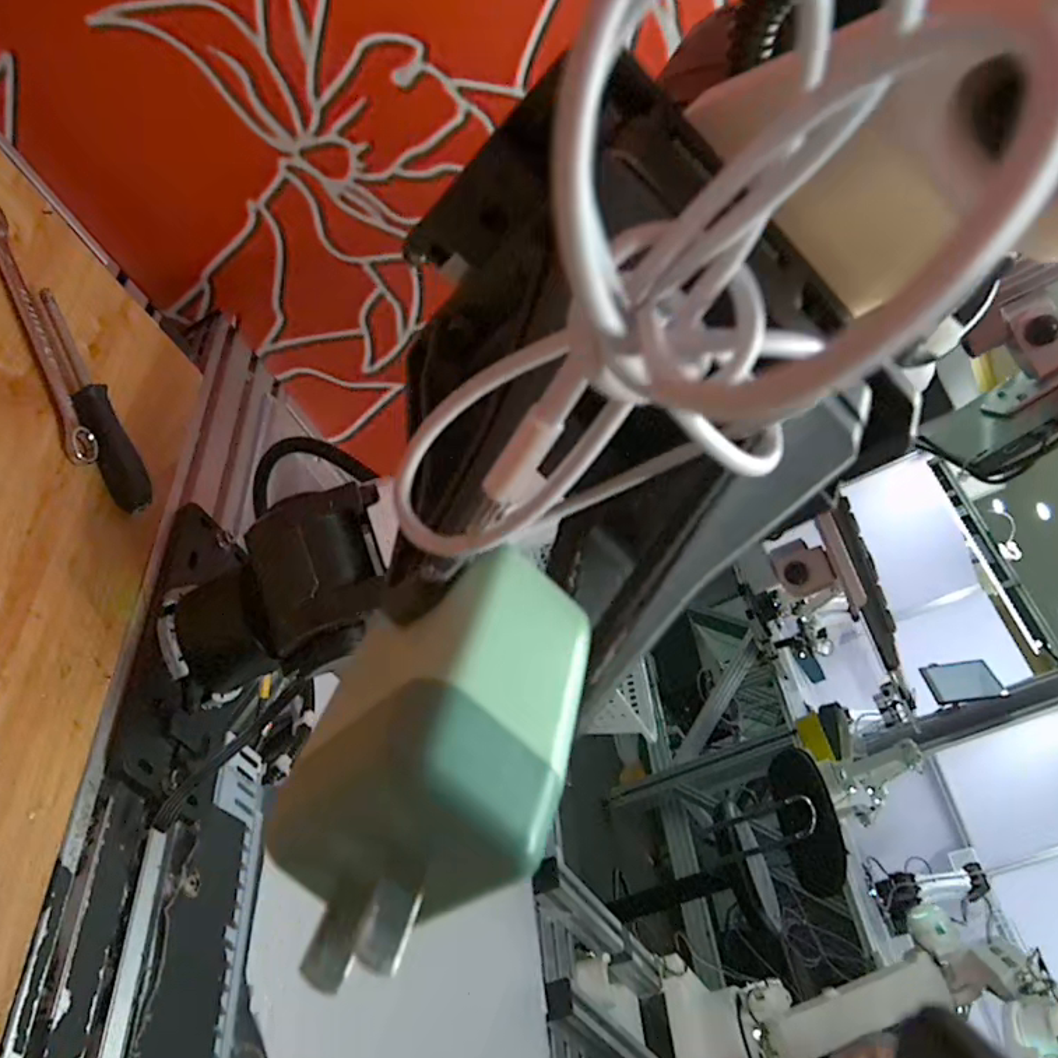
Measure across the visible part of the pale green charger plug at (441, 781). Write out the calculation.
Actual size ≈ 3.5 cm
Opposite edges: (322, 721), (549, 835)
Apparent size = sqrt((549 - 322)^2 + (835 - 721)^2) = 254 px
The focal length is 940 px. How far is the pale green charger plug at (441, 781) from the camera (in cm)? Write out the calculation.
Distance from the camera = focal length * actual size / apparent size = 940 * 3.5 / 254 = 13.0 cm
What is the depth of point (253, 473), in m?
0.73
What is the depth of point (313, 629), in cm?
49.3
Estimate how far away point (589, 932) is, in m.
0.93
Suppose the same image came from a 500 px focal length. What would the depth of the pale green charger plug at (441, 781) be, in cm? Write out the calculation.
Distance from the camera = focal length * actual size / apparent size = 500 * 3.5 / 254 = 6.9 cm
